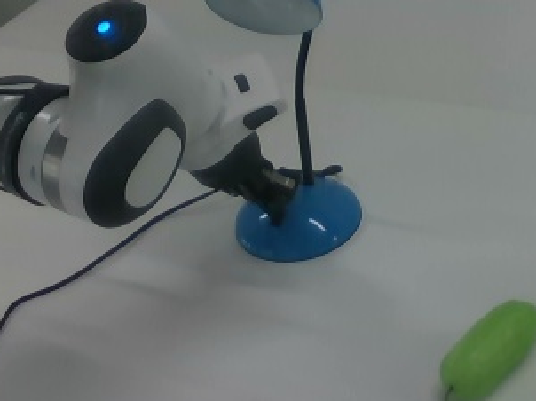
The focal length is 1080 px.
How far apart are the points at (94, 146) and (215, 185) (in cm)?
19.7
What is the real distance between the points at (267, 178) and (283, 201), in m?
0.04
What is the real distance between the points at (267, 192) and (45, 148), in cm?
29.7
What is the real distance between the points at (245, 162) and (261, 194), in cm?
8.2
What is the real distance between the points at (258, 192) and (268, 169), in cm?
4.1
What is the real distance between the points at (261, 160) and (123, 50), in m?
0.23
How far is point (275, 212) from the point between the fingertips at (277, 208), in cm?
1.6
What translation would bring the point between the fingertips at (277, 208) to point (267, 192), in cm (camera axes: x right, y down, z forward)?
-0.8, -1.9, -4.7
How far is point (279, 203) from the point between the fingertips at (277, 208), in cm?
6.9
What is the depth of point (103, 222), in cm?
86.9
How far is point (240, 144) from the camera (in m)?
1.00
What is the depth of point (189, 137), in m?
0.94
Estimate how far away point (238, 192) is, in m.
1.09
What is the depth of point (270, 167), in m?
1.05
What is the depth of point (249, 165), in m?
1.02
